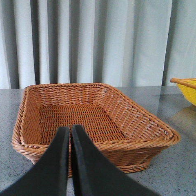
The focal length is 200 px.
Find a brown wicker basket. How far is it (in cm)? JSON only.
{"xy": [93, 123], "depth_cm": 45.5}
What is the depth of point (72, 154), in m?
0.103
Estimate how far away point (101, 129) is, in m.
0.425
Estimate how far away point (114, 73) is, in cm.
79.1
